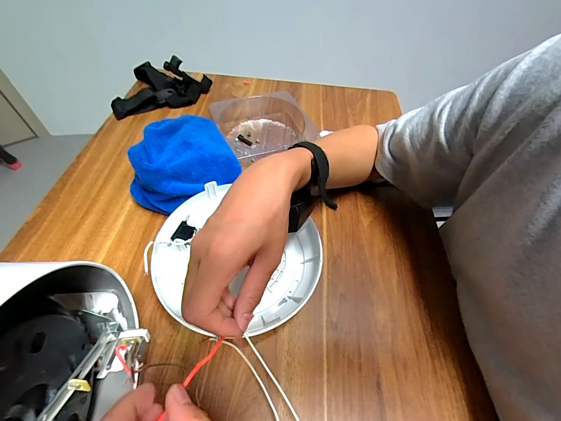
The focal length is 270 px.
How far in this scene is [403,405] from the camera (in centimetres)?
28.0

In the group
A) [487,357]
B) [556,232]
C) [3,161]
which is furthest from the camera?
[3,161]

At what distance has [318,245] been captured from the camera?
0.347 metres

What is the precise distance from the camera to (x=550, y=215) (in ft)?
0.687

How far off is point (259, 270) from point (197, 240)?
0.187ft

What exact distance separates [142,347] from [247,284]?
0.111 meters

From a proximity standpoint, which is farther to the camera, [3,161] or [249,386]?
[3,161]

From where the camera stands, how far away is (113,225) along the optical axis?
393 mm

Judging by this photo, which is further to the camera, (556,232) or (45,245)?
(45,245)

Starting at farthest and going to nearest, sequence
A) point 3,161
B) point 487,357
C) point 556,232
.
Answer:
point 3,161 > point 487,357 > point 556,232

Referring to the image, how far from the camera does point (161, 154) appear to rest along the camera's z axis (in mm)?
351

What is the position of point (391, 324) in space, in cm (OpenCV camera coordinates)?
(13.3, 13.7, 32.6)

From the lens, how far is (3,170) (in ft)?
5.368

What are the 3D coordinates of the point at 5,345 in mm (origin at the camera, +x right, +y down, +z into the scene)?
(-161, 79, 159)

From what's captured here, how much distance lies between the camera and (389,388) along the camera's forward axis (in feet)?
0.946

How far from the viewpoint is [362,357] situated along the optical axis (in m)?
0.304

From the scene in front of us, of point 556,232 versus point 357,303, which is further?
point 357,303

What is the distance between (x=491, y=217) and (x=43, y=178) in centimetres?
231.7

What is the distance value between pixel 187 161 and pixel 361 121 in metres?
0.387

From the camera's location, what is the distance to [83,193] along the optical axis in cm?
42.5

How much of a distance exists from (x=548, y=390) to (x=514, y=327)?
0.047 m

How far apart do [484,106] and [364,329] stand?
26.0cm

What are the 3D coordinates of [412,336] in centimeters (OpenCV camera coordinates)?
(15.4, 14.8, 31.9)
